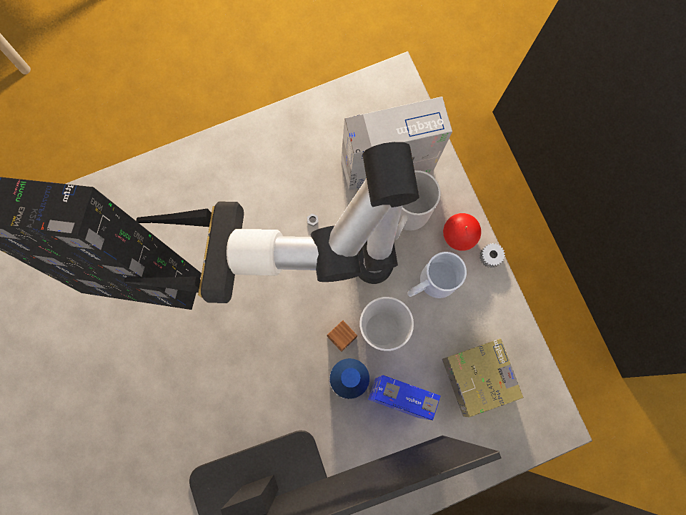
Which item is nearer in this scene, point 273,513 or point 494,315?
point 273,513

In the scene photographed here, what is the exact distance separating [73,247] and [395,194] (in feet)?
1.207

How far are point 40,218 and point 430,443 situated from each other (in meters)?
0.650

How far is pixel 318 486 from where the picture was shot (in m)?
1.075

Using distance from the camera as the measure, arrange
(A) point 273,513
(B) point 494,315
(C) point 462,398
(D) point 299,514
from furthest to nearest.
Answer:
(B) point 494,315, (C) point 462,398, (A) point 273,513, (D) point 299,514

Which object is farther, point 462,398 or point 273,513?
point 462,398

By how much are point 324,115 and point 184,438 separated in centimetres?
62.6

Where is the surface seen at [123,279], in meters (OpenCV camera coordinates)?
(-0.279, 0.028, 0.933)

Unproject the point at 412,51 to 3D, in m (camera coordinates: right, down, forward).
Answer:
(0.198, -0.585, 2.089)

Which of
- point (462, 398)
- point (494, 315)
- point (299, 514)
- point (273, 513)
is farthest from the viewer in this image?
point (494, 315)

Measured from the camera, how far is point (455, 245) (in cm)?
127.7

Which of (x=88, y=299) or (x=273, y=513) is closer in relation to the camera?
(x=273, y=513)

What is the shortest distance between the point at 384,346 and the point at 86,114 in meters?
1.231

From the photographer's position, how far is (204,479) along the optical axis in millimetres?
1221

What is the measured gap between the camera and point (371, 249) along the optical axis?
1.106 m

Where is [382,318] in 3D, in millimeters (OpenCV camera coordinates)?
(70, 107, 1287)

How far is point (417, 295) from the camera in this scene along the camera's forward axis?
130.1 cm

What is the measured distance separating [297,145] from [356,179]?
0.145m

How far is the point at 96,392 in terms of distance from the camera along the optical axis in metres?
1.253

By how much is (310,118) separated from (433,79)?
2.688ft

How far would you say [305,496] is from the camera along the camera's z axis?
100.2cm

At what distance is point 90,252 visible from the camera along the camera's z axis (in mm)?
828

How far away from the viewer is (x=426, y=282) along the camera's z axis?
4.040 ft
